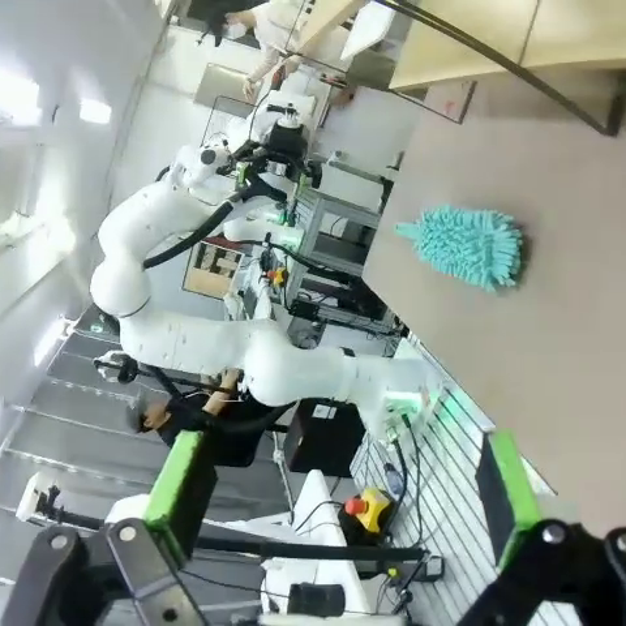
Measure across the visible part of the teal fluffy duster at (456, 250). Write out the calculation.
Actual size: about 10.1 cm
Endpoints: (449, 274), (470, 210)
Size in pixels = sqrt((470 - 449)^2 + (274 - 210)^2) = 67 px
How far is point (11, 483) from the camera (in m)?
3.089
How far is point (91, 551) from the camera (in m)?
0.092
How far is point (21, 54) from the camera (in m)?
2.274
